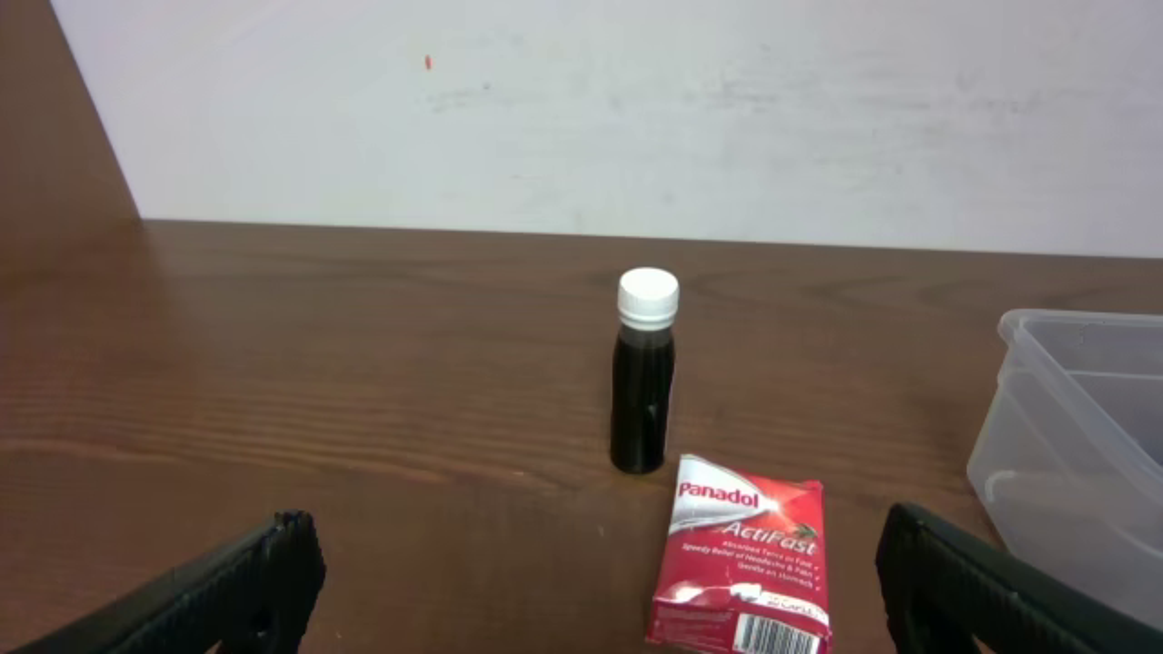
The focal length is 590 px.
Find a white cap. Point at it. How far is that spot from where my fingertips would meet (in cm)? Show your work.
Where the fingertips would meet: pixel (580, 537), depth ≈ 9.5 cm
White cap: pixel (647, 284), depth ≈ 28.9 cm
Forward = object depth − fingertip depth = 28.9 − 9.5 = 19.4 cm
Right of the fingertips ≈ 3.1 cm
Down from the fingertips ≈ -5.5 cm
Distance = √(forward² + right² + down²) = √(19.4² + 3.1² + (-5.5)²) = 20.4 cm
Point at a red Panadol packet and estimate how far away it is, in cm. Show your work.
Position in the image: (740, 593)
Edge pixels: (665, 547), (825, 578)
Span in pixels = √((825 − 665)² + (578 − 547)²) = 163 px
True span ≈ 6.6 cm
Distance from the camera = focal length × true span ÷ span in pixels = 590 × 6.6 ÷ 163 = 23.9 cm
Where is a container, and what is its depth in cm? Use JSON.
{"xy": [1067, 453], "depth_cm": 25.0}
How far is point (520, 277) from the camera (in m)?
0.539
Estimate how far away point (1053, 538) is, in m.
0.260
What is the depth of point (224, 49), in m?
0.555
